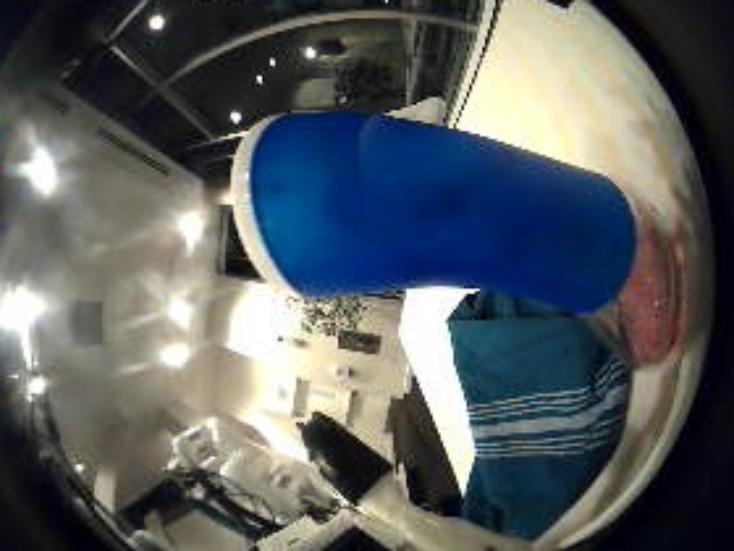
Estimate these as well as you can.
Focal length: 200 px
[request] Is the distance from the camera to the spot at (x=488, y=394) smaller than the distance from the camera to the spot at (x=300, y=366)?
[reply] Yep.
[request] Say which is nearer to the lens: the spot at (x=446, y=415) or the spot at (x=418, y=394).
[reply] The spot at (x=446, y=415).
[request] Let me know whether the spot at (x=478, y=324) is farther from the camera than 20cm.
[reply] Yep.
